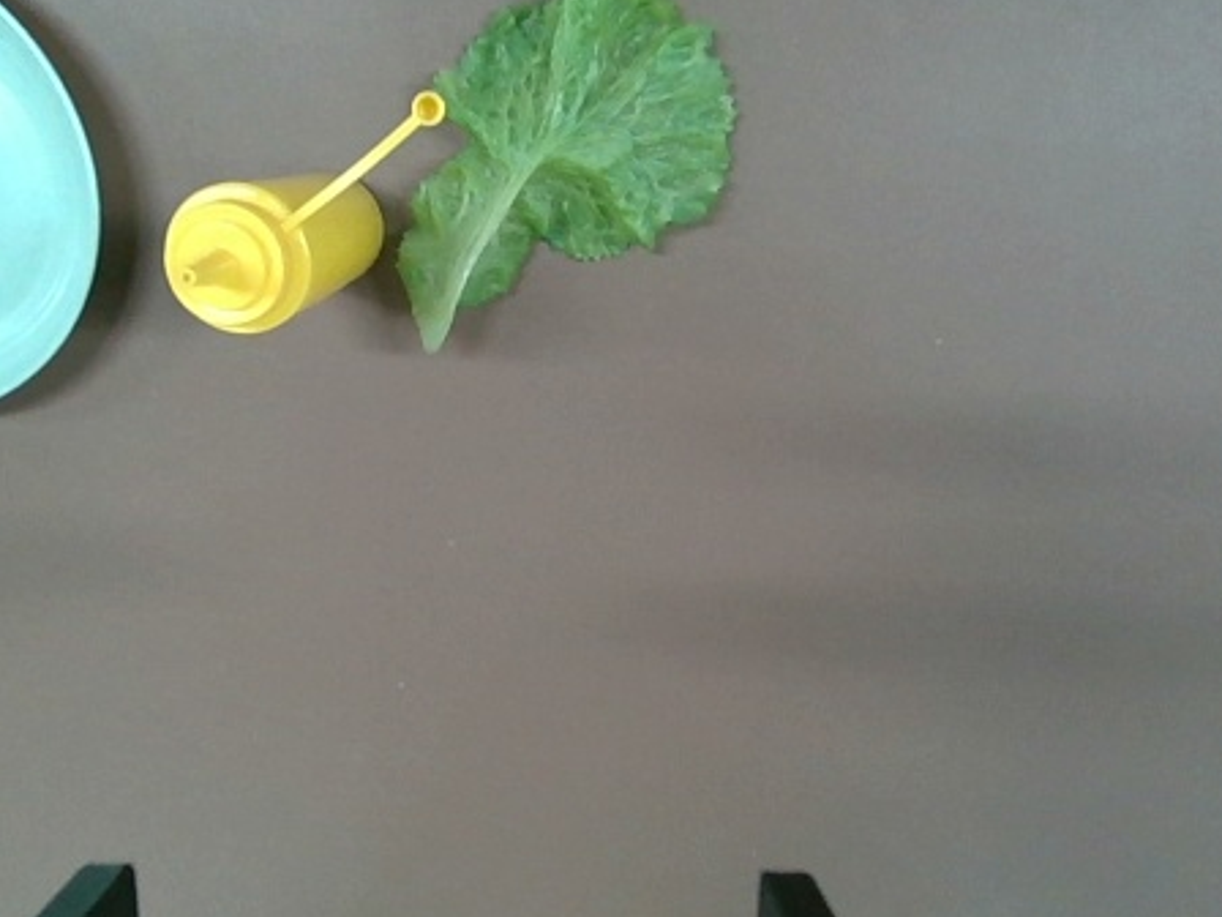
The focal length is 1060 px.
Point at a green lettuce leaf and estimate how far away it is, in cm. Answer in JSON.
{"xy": [590, 99], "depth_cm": 43.0}
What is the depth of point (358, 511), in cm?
51.3
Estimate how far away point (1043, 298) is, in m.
0.47
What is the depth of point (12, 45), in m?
0.43
